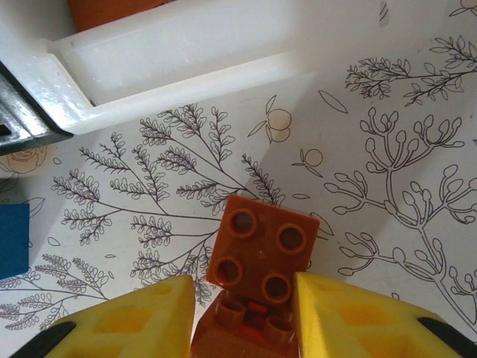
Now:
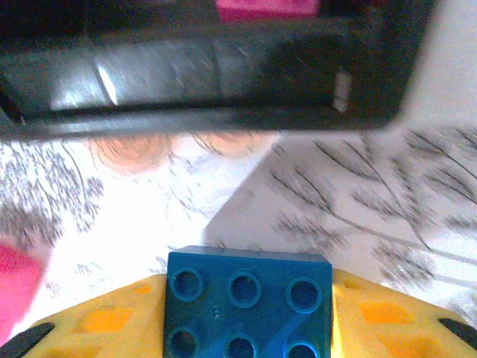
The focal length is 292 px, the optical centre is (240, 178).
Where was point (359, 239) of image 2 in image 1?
[119, 217]
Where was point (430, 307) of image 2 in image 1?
on the gripper
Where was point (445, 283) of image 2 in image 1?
[181, 238]
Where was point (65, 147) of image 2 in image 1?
out of view
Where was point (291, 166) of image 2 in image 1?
[66, 172]
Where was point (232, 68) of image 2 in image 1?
out of view
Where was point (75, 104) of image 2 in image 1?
out of view
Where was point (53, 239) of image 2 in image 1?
out of view
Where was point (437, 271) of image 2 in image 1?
[175, 230]
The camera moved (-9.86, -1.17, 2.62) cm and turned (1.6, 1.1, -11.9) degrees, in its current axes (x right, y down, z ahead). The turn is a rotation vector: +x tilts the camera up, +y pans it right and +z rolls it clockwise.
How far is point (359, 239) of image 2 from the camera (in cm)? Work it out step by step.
In image 1: (119, 217)
Lens distortion: small
Without the rotation = (119, 217) rotated by (-1.6, -1.1, 11.9) degrees = (106, 199)
Disparity in x = 106 − 359 = -253 px
Pixels from centre = 106 − 240 = -134 px
Depth = (focal length × move right − pixels from centre × move ahead) / disparity = (292 × (-9.86) − (-134) × 2.62) / (-253) = (-2879.12 − (-351.08)) / (-253) = -2528.04 / (-253) = 10.0 cm
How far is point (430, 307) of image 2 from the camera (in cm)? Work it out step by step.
In image 1: it moves with the camera, so can't triangulate
Depth by eye ≈ 6.7 cm
